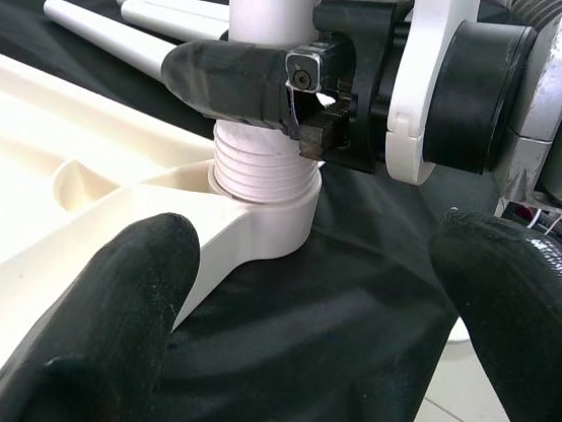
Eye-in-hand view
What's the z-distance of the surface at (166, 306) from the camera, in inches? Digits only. 3.1
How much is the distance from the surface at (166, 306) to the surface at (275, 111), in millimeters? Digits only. 83
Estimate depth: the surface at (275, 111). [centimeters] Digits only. 13.9
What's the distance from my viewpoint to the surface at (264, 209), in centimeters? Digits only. 18.3
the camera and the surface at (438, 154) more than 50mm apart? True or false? True
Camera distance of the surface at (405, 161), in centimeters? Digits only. 12.8
